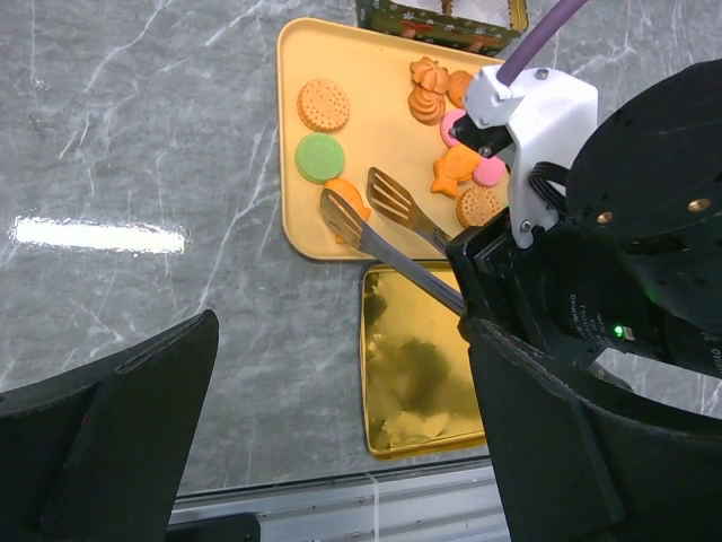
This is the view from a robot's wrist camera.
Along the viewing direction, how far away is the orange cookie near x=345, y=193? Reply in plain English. Roughly 39.0 cm.
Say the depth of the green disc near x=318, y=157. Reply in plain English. I'd say 39.1 cm.
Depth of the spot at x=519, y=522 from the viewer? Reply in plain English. 10.3 cm.
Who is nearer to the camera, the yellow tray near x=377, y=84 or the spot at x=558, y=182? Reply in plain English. The spot at x=558, y=182 is nearer.
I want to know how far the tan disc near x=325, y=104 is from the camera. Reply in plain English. Depth: 39.5 cm.
